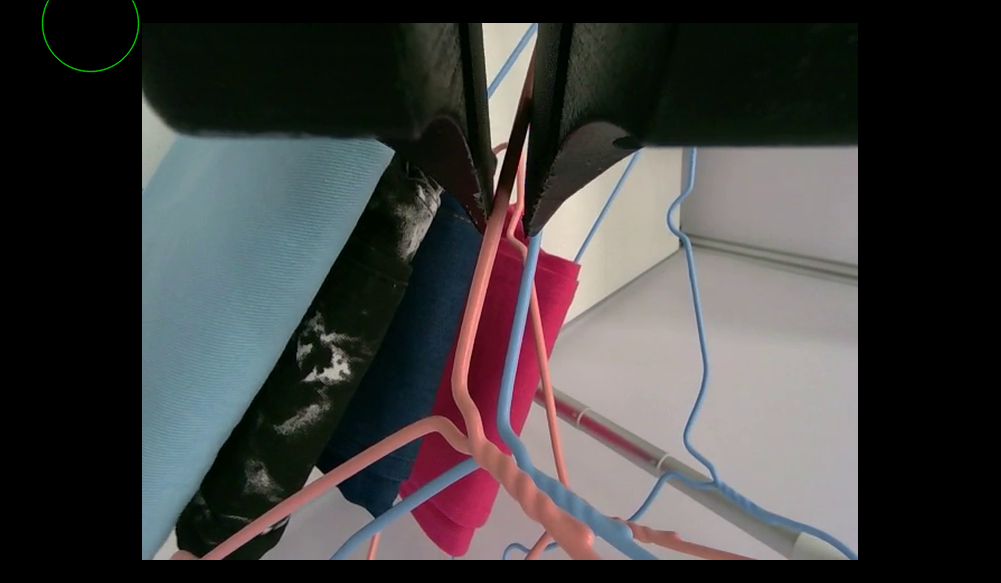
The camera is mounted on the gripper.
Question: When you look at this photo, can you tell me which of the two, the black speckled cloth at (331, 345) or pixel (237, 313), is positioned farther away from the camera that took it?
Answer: Probably the black speckled cloth at (331, 345).

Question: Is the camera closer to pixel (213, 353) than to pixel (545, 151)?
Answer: Nope.

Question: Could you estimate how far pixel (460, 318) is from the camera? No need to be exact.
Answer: Pixel (460, 318) sits about 284 millimetres away.

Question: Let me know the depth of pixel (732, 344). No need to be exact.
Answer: Somewhere near 693 millimetres.

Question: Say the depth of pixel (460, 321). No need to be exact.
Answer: 284 millimetres.

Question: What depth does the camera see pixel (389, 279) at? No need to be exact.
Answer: 217 millimetres from the camera.

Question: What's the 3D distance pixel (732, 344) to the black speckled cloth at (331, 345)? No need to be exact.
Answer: ~663 millimetres

